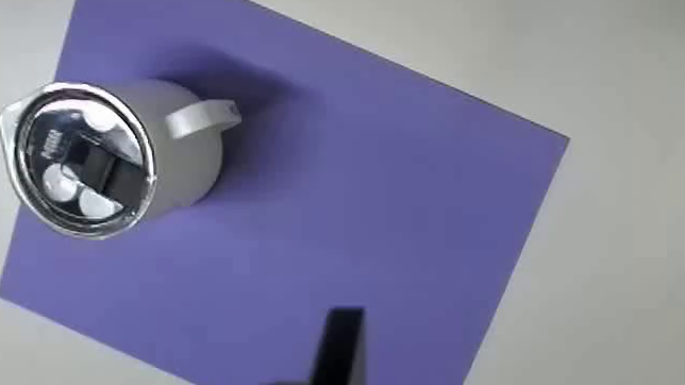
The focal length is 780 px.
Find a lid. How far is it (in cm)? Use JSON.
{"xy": [81, 149], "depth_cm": 42.4}
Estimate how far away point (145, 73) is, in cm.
50.4
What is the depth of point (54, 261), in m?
0.544
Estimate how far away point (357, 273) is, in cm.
51.8
